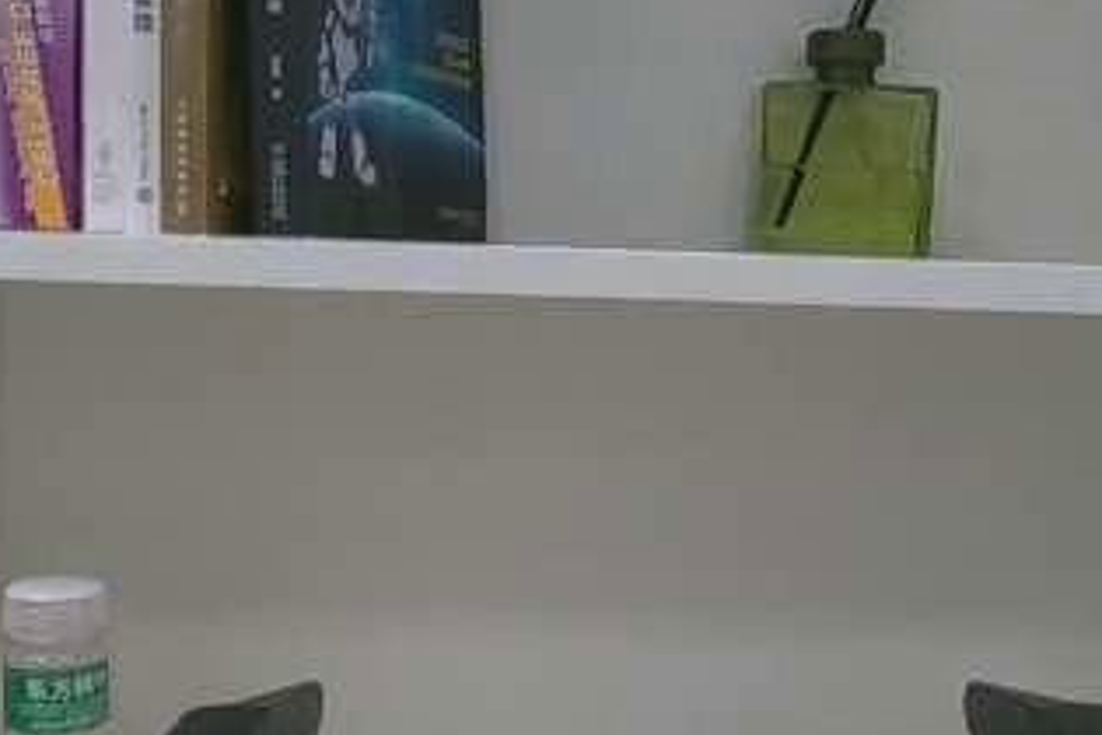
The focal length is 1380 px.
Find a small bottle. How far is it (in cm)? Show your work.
Pixel: (844, 145)
Edge pixels: (761, 135), (935, 149)
Size in the image = sqrt((935 - 761)^2 + (149 - 135)^2) = 175 px
Physical size: about 9.0 cm
Depth = focal length * physical size / size in the image = 1380 * 9.0 / 175 = 71.0 cm
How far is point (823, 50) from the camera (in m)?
0.703
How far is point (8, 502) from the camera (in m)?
0.749
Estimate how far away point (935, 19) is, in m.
0.738
